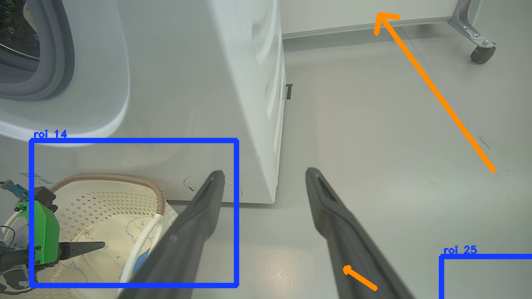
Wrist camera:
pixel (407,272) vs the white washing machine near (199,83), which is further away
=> pixel (407,272)
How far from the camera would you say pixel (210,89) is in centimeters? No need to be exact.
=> 20 cm
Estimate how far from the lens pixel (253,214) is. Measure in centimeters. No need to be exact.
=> 43 cm
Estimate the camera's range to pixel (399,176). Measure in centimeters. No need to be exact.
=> 43 cm
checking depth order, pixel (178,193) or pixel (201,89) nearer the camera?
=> pixel (201,89)
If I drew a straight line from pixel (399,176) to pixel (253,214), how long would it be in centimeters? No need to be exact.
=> 32 cm
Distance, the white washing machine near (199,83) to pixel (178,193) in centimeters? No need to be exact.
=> 29 cm
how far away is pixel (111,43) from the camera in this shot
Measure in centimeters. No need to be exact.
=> 19 cm
